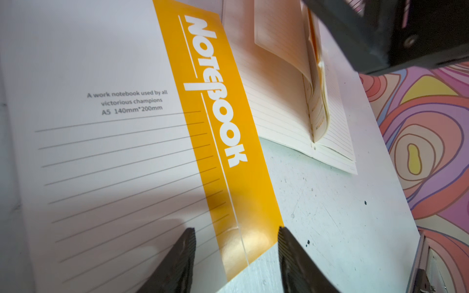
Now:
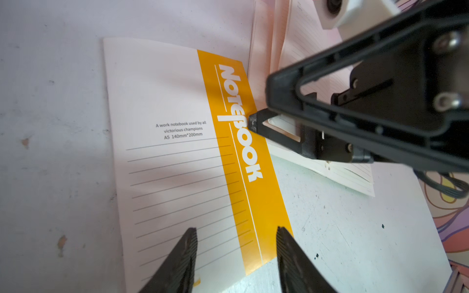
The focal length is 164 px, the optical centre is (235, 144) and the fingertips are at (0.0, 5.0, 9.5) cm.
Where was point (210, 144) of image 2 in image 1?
[174, 121]
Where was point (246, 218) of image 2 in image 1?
[226, 212]
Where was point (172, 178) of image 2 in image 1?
[118, 169]
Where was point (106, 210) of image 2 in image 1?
[6, 225]
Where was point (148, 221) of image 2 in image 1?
[80, 234]
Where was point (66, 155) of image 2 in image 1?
out of view
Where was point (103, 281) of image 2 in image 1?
out of view
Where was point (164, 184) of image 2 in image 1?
[105, 179]
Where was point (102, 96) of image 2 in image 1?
out of view
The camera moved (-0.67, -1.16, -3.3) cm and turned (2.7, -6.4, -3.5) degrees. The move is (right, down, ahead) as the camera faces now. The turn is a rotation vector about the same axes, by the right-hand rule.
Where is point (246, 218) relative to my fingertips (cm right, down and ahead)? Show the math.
In image 1: (226, 212)
Lens distortion: small
With the camera's turn undone = (226, 212) rotated by (-2.7, 6.4, 3.5) degrees = (240, 221)
Disparity in x = 240 - 246 = -6 px, too small to triangulate
Depth ≈ 16.4 cm
Right of the camera ≈ 1.0 cm
Down from the camera ≈ 6.9 cm
Offset = (right, down, depth) - fingertips = (1.0, 6.9, 16.4) - (0.0, 5.0, 9.5) = (1.0, 1.9, 6.9) cm
Between the fingers? no
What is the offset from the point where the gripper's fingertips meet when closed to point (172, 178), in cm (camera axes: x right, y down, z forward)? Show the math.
In image 1: (118, 169)
Lens distortion: small
With the camera's turn undone = (118, 169) rotated by (-2.7, 6.4, 3.5) degrees = (142, 169)
Disparity in x = 142 - 172 = -30 px
Pixels from centre = 142 - 235 = -93 px
Depth = (focal length * move right - pixels from centre * move ahead) / disparity = (164 * (-0.67) - (-93) * (-3.3)) / (-30) = (-109.88 - 306.9) / (-30) = -416.78 / (-30) = 13.9 cm
Right of the camera ≈ -5.3 cm
Down from the camera ≈ 2.7 cm
Offset = (right, down, depth) - fingertips = (-5.3, 2.7, 13.9) - (0.0, 5.0, 9.5) = (-5.3, -2.3, 4.4) cm
Between the fingers? no
